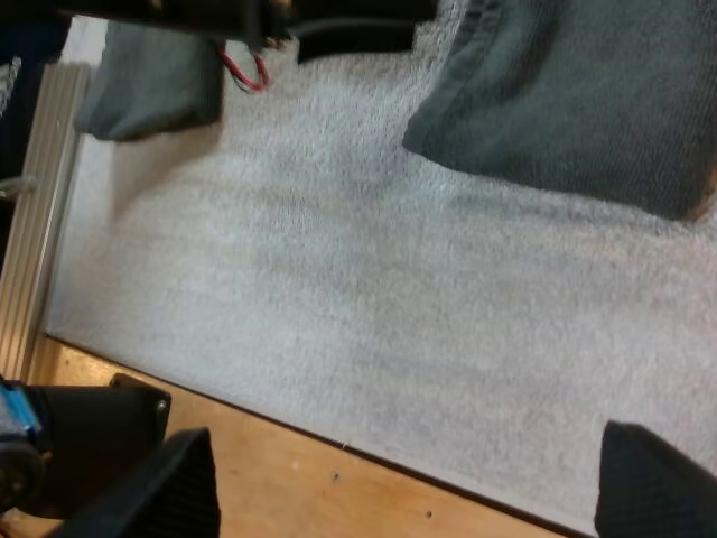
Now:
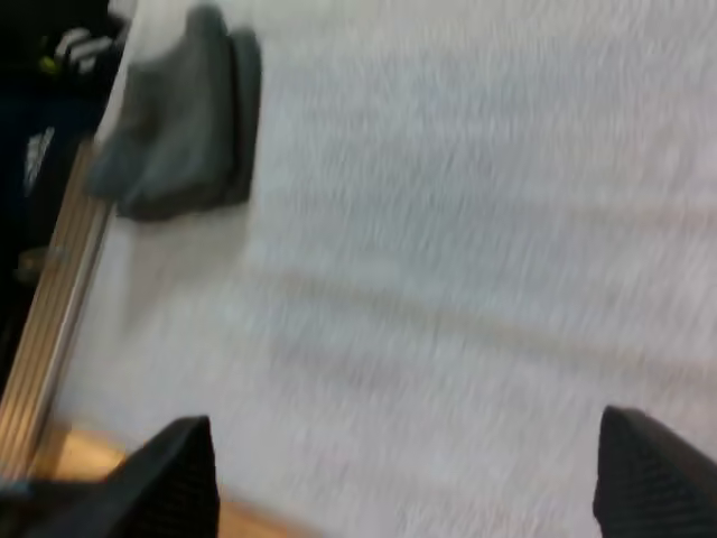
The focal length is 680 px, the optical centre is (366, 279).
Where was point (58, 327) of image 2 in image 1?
[42, 244]
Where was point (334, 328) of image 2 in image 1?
[318, 233]
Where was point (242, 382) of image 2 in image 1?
[229, 291]
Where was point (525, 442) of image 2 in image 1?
[512, 337]
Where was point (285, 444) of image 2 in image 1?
[275, 350]
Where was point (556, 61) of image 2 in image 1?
out of view
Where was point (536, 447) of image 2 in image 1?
[522, 342]
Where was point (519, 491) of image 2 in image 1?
[506, 385]
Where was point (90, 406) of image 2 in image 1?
[81, 321]
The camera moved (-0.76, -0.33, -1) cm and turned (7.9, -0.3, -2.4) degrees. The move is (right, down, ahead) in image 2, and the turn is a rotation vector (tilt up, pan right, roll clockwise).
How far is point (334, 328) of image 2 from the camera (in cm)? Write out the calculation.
In image 1: (318, 233)
Lens distortion: small
Without the rotation = (318, 233) rotated by (-7.9, 0.3, 2.4) degrees = (322, 325)
Parallax in x = 322 - 334 = -12 px
Pixels from centre = 322 - 366 = -44 px
Depth = (focal length * move right - pixels from centre * move ahead) / parallax = (680 * (-0.76) - (-44) * (-1)) / (-12) = (-516.8 - 44) / (-12) = -560.8 / (-12) = 46.7 cm
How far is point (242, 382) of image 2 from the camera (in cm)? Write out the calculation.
In image 1: (229, 291)
Lens distortion: small
Without the rotation = (229, 291) rotated by (-7.9, 0.3, 2.4) degrees = (229, 380)
Parallax in x = 229 - 242 = -13 px
Pixels from centre = 229 - 366 = -137 px
Depth = (focal length * move right - pixels from centre * move ahead) / parallax = (680 * (-0.76) - (-137) * (-1)) / (-13) = (-516.8 - 137) / (-13) = -653.8 / (-13) = 50.3 cm
